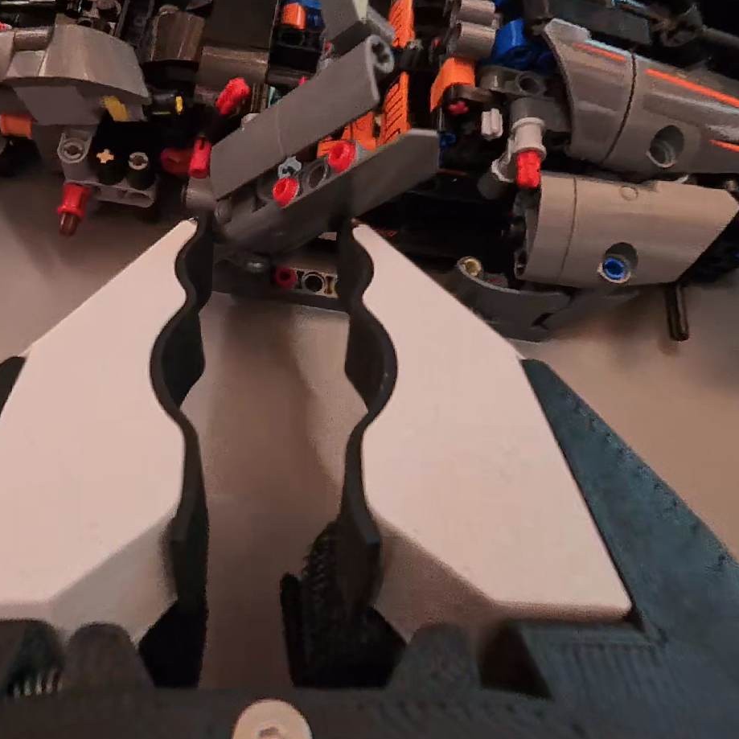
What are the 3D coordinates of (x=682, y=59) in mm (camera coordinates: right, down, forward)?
(70, -72, 153)

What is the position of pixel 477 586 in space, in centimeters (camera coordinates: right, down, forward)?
(1.0, 2.0, 6.9)

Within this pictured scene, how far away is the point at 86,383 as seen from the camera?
0.085 meters

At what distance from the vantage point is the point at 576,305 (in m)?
0.169

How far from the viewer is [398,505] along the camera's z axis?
7.6 cm

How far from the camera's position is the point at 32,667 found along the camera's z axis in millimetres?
61

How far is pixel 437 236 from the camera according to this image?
0.573 feet

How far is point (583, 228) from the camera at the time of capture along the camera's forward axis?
0.490 ft

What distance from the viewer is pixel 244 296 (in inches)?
6.78

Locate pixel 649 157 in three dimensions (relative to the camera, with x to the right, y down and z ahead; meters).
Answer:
(0.061, -0.049, 0.150)

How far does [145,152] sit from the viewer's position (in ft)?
0.488

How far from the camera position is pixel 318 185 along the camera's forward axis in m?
0.128
